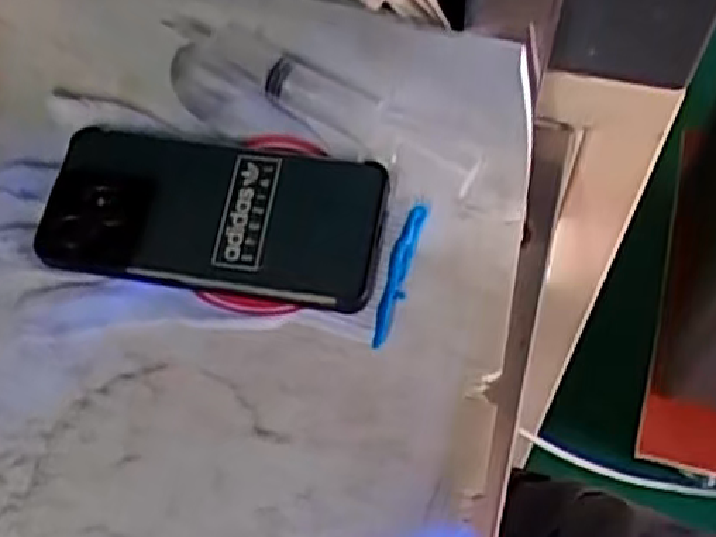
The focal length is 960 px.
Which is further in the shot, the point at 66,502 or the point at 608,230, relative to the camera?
the point at 608,230

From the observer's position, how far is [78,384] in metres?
0.44

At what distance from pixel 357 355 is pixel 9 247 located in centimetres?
18.1

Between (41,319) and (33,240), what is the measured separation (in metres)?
0.04

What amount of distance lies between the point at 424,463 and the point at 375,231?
4.44 inches

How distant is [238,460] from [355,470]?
0.05 meters

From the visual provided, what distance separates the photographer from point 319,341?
452mm

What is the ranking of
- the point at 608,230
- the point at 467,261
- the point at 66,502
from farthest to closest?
the point at 608,230
the point at 467,261
the point at 66,502

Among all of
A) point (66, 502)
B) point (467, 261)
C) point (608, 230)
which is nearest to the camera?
point (66, 502)

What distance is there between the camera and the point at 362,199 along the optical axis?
0.47 metres

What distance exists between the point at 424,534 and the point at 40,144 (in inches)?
10.82

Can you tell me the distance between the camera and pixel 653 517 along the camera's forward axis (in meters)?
0.59

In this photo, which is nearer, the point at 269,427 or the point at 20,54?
the point at 269,427

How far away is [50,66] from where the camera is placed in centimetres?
50.7

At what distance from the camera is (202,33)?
49.2cm

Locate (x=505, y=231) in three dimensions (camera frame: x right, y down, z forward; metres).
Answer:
(0.073, -0.018, 0.482)

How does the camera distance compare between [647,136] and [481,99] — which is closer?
[481,99]

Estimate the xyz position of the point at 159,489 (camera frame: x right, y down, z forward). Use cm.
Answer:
(-8.8, 9.8, 42.5)

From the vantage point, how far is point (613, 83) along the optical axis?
0.49m

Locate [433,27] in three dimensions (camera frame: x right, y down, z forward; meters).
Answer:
(0.033, -0.107, 0.425)

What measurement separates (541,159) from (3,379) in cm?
31.1

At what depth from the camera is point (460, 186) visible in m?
0.47

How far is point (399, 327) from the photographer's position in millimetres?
456
